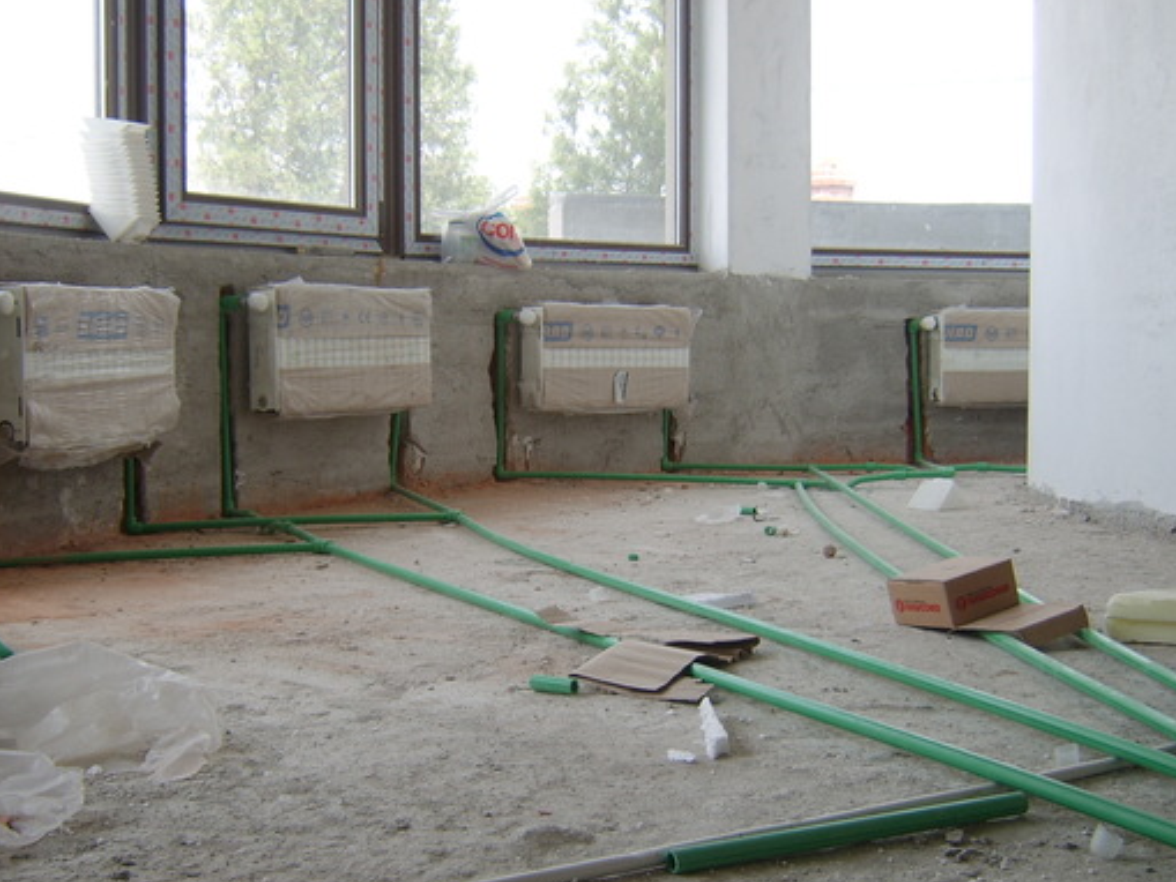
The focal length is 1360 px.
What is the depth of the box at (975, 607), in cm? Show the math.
Opposite edges: (886, 583), (1088, 613)
True size ≈ 29.0 cm
Size in pixels = √((1088 - 886)² + (613 - 583)²) = 204 px
Depth = focal length · true size / size in pixels = 1360 · 29.0 / 204 = 193.3 cm
